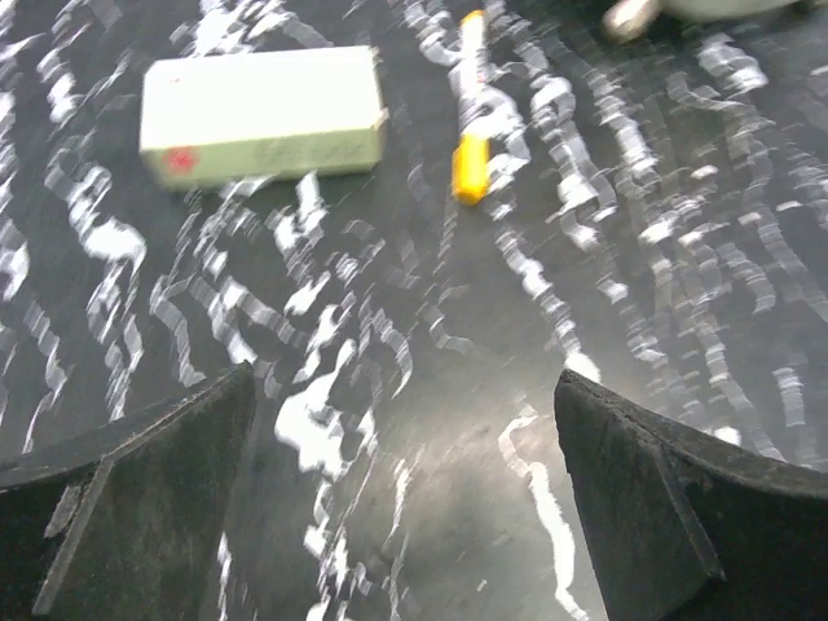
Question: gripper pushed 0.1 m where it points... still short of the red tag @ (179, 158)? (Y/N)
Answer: Y

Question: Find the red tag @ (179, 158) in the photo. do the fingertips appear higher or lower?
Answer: lower

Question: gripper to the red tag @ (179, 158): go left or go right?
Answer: left

